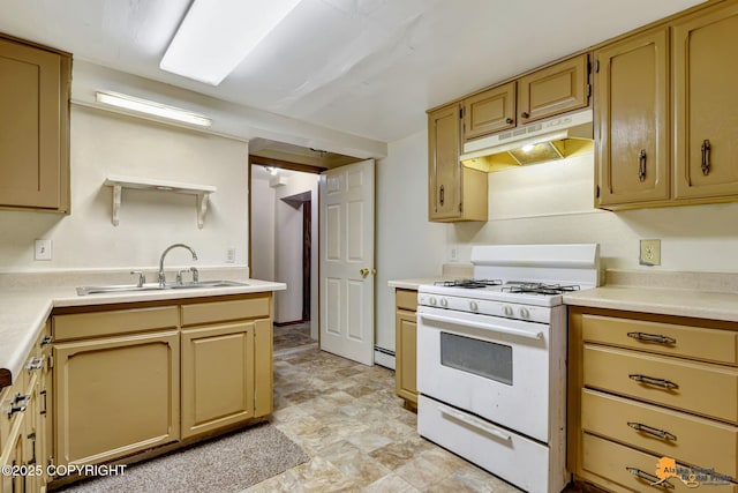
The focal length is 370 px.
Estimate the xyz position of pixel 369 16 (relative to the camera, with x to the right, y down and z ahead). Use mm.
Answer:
(3, -998, 1592)

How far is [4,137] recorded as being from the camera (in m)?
1.72

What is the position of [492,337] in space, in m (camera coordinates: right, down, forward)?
(0.63, 0.46, 1.87)

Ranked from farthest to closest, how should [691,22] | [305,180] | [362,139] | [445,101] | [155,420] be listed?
[305,180]
[362,139]
[445,101]
[155,420]
[691,22]

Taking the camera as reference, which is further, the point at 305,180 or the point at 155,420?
the point at 305,180

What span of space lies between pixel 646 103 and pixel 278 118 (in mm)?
2219

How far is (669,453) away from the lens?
1.44 meters

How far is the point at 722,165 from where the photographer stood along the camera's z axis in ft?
5.06

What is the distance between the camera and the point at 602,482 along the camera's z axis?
1.62 m

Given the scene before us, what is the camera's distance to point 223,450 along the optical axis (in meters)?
2.06

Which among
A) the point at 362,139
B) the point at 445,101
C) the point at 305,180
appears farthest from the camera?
the point at 305,180

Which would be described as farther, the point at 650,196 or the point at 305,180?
the point at 305,180

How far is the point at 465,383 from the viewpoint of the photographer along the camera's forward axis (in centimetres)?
197

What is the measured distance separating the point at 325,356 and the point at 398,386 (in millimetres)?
1446

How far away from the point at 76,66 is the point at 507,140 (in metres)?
2.40

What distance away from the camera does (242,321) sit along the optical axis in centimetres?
225

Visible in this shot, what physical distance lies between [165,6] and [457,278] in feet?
7.71

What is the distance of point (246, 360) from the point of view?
2.26 metres

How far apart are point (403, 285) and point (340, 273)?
1.41 meters

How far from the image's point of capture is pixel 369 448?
2090 millimetres

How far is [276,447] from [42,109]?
2136 millimetres

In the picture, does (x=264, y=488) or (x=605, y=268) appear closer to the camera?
(x=264, y=488)

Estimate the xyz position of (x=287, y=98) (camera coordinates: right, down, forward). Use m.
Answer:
(-0.54, -0.98, 2.42)
